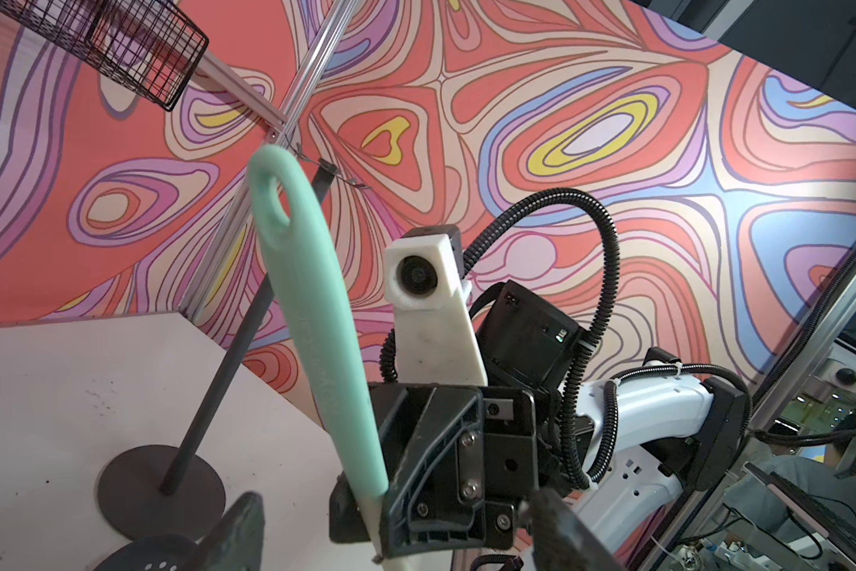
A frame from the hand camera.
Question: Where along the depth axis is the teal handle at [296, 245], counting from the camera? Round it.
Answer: Approx. 10 cm.

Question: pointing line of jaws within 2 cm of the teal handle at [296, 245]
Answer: No.

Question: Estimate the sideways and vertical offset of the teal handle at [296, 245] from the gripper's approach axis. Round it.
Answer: Left 2 cm, up 5 cm.

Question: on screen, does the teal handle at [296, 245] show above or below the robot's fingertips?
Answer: Above.

